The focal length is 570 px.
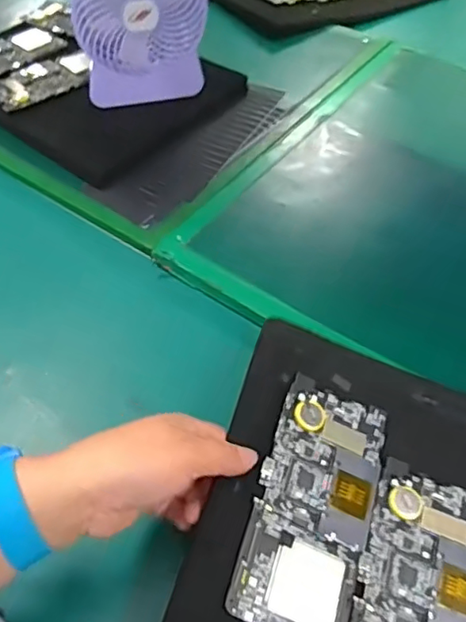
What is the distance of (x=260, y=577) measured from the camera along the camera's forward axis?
348 millimetres

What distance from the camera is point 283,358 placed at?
0.420 metres

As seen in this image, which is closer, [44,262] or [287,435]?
[287,435]

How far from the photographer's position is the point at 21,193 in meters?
0.738

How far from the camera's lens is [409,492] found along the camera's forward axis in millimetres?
393

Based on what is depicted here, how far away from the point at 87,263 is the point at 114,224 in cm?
23.1

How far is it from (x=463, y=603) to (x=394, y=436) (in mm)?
104

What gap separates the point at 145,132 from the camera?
65.9 cm

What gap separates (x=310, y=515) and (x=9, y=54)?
665mm

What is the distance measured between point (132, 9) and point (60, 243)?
12.54 inches

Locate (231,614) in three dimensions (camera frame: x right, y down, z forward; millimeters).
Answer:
(-2, 174, 336)

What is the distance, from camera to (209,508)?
361 millimetres

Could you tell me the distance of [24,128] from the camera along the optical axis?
66.0 cm

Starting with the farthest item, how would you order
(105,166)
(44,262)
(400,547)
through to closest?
(44,262) → (105,166) → (400,547)

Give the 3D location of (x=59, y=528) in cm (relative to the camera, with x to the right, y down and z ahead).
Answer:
(-9.7, 12.0, 31.3)

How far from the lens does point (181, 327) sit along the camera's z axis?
80.6 cm

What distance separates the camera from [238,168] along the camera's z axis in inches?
24.54

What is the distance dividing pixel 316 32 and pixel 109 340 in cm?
52.2

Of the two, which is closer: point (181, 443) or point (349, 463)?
point (181, 443)

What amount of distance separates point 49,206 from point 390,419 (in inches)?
20.95

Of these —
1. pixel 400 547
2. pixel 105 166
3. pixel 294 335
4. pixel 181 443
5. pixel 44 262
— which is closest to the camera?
pixel 181 443

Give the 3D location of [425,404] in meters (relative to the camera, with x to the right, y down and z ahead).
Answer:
(0.138, 0.067, 0.434)

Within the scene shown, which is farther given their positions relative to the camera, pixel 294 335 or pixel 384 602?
pixel 294 335
